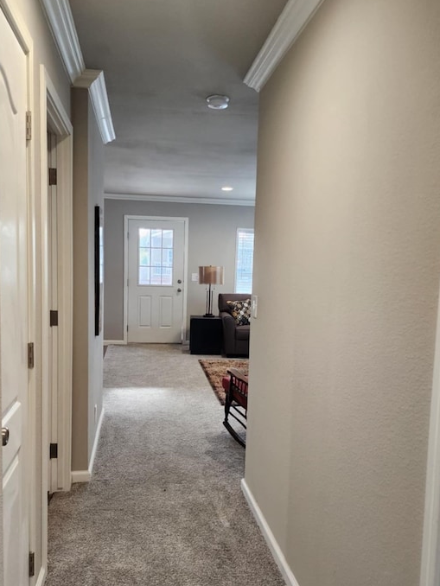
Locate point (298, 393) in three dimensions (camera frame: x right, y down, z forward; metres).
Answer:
(0.32, 0.41, 1.80)

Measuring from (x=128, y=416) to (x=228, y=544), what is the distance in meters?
1.98

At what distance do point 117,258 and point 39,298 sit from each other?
18.6 ft

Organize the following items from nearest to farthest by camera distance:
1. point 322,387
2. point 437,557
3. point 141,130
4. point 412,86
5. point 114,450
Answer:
point 437,557
point 412,86
point 322,387
point 114,450
point 141,130

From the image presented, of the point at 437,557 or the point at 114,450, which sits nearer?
the point at 437,557

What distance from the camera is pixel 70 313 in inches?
98.2

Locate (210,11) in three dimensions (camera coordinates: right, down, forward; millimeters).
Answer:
(-44, -1193, 1965)

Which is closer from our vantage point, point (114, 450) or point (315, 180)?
point (315, 180)

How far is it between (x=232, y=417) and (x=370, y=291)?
2.89 m

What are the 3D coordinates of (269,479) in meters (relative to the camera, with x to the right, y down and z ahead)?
(0.24, 0.92, 2.13)

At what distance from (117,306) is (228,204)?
252cm

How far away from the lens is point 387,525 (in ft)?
3.68

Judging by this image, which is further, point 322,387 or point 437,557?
point 322,387

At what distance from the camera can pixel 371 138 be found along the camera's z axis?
1.30 meters

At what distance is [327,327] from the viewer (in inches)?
61.0

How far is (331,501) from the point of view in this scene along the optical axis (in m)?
1.45

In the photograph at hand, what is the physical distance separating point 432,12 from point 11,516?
1747 mm

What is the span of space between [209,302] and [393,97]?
6411mm

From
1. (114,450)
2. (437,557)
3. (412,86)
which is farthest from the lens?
(114,450)

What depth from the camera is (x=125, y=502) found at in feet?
7.95

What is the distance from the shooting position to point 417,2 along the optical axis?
1.12 m

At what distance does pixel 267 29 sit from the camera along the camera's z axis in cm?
210

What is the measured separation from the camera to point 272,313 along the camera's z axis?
220cm
